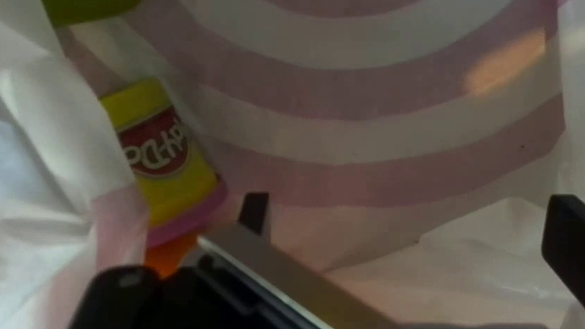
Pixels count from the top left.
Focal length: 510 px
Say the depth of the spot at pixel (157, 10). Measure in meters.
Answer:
Around 0.199 m.
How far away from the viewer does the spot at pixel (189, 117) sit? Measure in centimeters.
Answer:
Around 22.1 cm.
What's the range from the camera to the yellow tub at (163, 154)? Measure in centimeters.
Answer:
Around 19.5 cm.
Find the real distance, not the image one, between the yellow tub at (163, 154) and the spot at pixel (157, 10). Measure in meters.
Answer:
Around 0.056 m.
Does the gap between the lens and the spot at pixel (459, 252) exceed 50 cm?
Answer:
No.
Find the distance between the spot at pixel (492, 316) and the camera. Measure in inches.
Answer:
Around 9.4 in.
